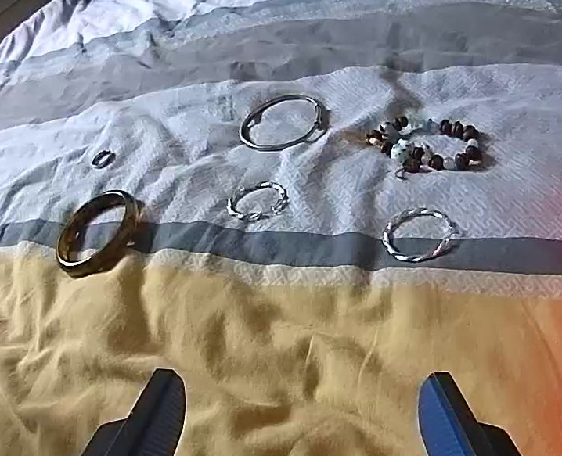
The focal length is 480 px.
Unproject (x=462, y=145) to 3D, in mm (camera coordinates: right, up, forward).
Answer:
(119, 56, 302)

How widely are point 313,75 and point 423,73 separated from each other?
0.098 meters

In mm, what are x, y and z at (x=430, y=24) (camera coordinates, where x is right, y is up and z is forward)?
(147, 207, 441)

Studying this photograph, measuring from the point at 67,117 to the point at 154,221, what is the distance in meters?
0.294

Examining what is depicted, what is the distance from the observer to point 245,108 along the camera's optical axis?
0.410 metres

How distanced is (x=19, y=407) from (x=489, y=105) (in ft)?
1.235

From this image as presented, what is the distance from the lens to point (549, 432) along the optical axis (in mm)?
167

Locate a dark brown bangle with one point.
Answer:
(98, 234)

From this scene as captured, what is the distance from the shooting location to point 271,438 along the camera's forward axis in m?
0.200

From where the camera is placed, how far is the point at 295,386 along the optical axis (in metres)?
0.221

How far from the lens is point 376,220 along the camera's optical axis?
281 millimetres

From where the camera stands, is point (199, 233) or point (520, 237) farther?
point (199, 233)

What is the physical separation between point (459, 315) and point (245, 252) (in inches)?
5.21

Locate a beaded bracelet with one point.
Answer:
(429, 146)

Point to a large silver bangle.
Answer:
(286,123)

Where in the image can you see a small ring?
(104, 158)

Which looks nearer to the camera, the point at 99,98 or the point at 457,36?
the point at 457,36

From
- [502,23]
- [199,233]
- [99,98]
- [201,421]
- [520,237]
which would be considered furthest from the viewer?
[99,98]

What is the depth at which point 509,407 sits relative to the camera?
7.10 inches

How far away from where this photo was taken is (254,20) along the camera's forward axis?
0.572 meters

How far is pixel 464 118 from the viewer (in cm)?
32.1
